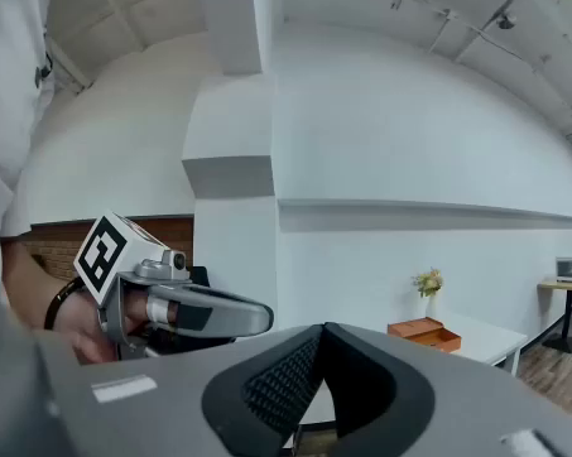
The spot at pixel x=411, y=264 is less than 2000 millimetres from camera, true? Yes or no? yes
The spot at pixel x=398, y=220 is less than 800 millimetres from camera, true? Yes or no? no
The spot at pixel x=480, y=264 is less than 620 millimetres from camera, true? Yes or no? no
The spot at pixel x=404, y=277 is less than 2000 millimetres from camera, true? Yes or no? yes
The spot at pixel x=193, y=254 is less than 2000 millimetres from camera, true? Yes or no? yes
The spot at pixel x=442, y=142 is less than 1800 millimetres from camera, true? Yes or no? yes
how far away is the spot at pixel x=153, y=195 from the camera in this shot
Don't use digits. one thousand forty millimetres
